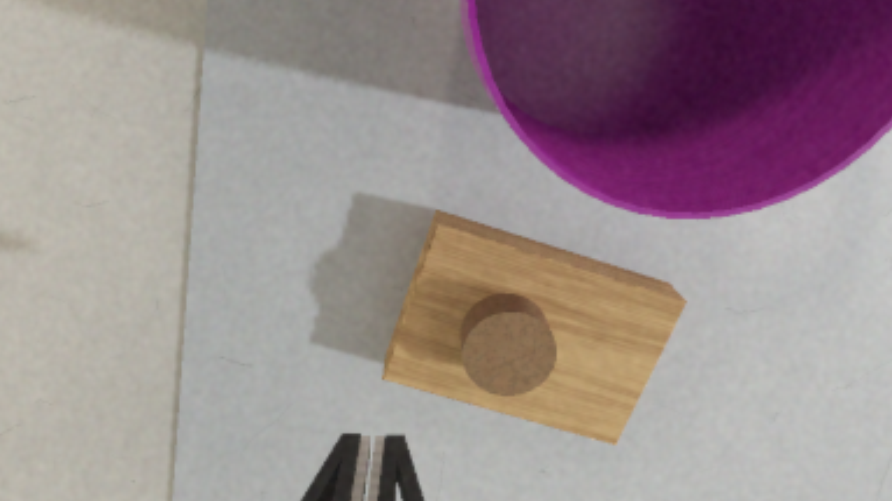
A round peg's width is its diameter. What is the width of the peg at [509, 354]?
2.5 cm
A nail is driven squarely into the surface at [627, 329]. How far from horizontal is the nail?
90 deg
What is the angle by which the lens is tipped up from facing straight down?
21 deg
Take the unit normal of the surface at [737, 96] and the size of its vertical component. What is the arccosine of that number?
86 deg
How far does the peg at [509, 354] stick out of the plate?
1.1 cm
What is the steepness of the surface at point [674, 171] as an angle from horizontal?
88 deg
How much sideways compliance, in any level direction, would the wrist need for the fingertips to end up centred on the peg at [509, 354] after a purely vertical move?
3.3 cm
